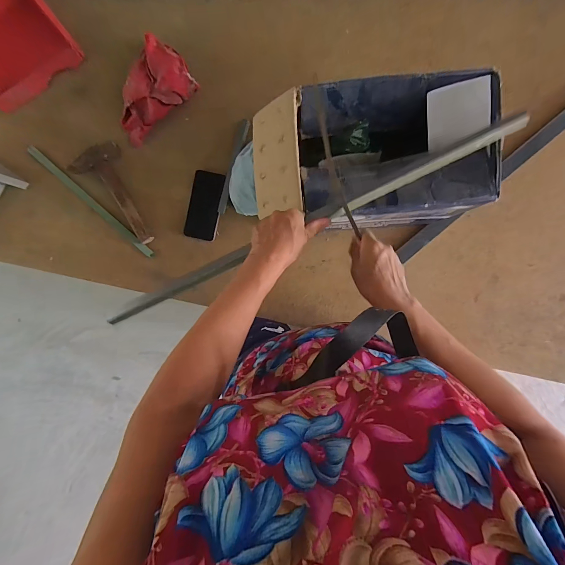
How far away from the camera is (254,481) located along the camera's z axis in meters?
0.19

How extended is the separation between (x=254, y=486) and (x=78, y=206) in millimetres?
755

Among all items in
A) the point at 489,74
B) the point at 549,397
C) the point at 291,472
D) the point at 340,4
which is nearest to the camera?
the point at 291,472

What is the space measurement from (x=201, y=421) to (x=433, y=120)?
1.805ft

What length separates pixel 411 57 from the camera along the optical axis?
674 millimetres

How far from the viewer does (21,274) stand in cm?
123.2

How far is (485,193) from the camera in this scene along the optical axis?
0.46 meters

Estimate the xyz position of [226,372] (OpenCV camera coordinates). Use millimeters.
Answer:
(-64, 103, 344)

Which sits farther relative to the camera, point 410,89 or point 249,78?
point 249,78

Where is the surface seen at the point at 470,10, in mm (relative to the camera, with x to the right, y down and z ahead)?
(410, -594, 657)

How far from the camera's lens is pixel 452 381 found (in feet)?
0.81

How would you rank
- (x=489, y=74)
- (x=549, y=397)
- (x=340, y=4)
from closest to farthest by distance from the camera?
(x=489, y=74) < (x=340, y=4) < (x=549, y=397)

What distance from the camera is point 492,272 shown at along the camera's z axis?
2.255ft

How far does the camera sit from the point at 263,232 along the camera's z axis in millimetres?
431

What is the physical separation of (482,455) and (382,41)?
811 mm

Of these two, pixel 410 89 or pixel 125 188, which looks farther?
pixel 125 188

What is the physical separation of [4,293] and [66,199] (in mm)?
860

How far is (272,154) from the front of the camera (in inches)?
19.42

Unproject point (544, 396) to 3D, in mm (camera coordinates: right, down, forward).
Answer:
(1069, 467, 1226)

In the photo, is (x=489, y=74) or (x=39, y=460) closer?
(x=489, y=74)

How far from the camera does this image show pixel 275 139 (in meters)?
0.48

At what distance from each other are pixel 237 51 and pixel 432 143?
48.0cm

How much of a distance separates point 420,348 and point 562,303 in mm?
573
